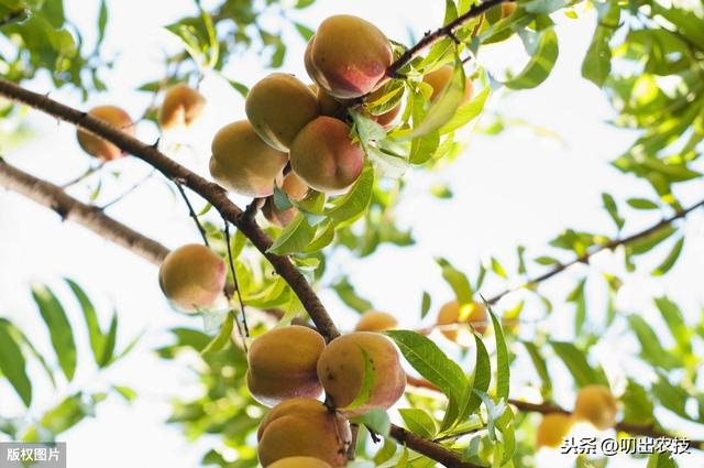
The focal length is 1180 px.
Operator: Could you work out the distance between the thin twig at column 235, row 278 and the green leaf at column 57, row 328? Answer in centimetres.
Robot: About 36.9 centimetres.
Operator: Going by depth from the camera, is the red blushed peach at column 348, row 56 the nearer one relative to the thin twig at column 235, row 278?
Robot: Yes.
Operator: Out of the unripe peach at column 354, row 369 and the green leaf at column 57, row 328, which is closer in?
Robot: The unripe peach.
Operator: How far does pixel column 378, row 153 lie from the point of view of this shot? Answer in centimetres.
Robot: About 83.1 centimetres.
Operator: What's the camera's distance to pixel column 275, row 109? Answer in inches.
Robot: About 32.9 inches.
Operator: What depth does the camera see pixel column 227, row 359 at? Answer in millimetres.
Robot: About 1411 millimetres.
